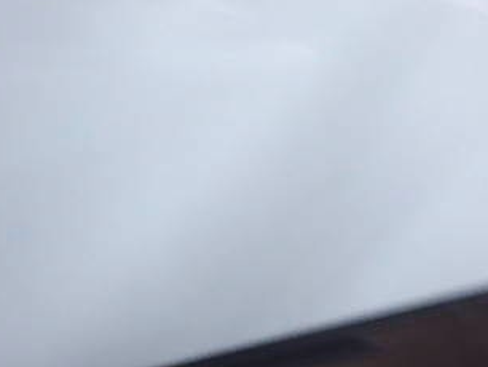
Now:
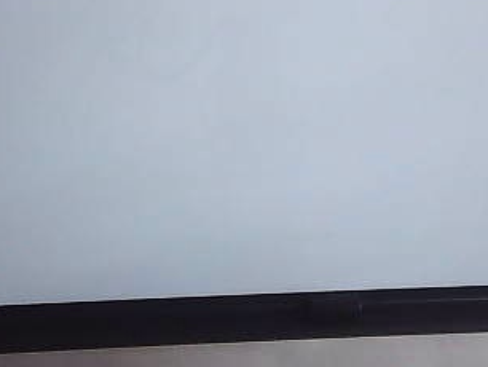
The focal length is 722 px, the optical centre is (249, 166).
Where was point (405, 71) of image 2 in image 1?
[9, 192]
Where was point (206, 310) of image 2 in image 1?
out of view
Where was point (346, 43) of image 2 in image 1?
out of view
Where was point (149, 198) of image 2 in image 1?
out of view
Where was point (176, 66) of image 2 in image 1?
out of view
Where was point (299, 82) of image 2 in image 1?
out of view
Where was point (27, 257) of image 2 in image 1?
out of view
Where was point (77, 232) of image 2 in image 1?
out of view
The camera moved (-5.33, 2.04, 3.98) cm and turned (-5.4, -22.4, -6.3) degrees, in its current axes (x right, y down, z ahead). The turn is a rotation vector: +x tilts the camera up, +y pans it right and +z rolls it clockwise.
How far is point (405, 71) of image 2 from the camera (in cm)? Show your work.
In image 1: (9, 192)
Lens distortion: small
Corrected for the turn = (9, 192) rotated by (5.4, 22.4, 6.3) degrees = (301, 114)
Parallax in x = 301 - 405 = -104 px
Pixels from centre = 301 - 249 = 52 px
Depth = (focal length * move right - pixels from centre * move ahead) / parallax = (722 * (-5.33) - 52 * 3.98) / (-104) = (-3848.26 - 206.96) / (-104) = -4055.22 / (-104) = 39.0 cm
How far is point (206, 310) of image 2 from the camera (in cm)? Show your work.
In image 1: out of view, so can't triangulate
Depth ~ 46.6 cm
